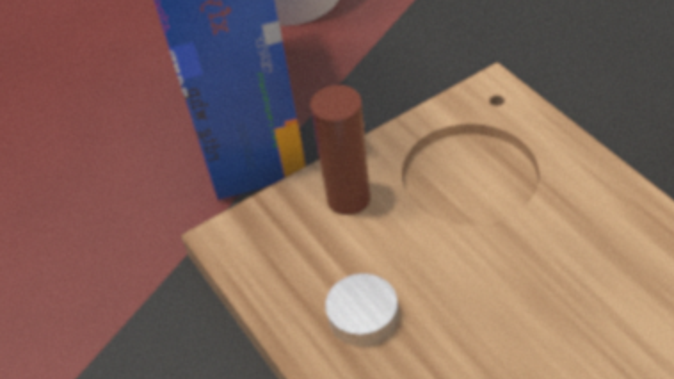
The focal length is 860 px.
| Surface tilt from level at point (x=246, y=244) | 0° |
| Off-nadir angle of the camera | 42° |
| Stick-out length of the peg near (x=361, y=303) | 8 mm |
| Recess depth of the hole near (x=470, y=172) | 6 mm |
